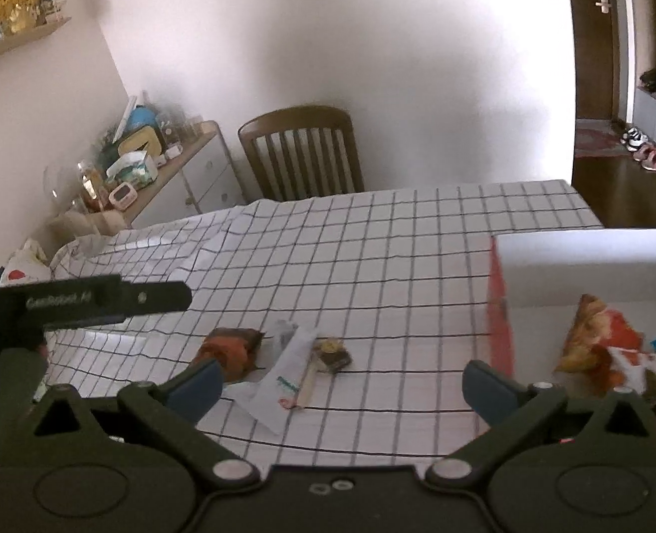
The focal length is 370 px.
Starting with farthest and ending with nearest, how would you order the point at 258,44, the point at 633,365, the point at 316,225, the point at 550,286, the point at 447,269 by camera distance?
the point at 258,44, the point at 316,225, the point at 447,269, the point at 550,286, the point at 633,365

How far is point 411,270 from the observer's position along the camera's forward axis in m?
0.49

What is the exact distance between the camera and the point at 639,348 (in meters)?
0.24

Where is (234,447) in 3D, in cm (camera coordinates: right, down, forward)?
(-10.2, 19.2, 35.5)

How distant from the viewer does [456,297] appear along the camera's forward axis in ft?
1.43

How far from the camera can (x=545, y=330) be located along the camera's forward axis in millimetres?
357

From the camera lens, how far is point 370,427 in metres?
0.34

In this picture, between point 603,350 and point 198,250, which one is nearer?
point 603,350

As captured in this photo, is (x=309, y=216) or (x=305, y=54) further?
(x=305, y=54)

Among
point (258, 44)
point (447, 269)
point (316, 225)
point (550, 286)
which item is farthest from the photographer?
point (258, 44)

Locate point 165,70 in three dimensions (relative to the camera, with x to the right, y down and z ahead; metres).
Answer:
(-0.613, -0.734, 1.160)

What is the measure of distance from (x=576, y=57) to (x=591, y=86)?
0.869 ft

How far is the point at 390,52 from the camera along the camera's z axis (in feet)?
3.35

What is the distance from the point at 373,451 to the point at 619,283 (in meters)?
0.33

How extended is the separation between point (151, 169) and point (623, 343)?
1172 mm

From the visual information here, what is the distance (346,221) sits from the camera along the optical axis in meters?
0.62

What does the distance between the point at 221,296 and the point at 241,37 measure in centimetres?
96.0

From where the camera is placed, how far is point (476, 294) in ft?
1.41

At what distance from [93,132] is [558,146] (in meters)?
1.66

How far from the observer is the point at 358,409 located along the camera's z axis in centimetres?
35.8

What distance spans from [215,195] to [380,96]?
660 mm

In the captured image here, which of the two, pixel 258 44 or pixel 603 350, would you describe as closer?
pixel 603 350

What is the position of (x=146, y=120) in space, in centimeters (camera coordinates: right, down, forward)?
(-67.0, -53.8, 117.9)
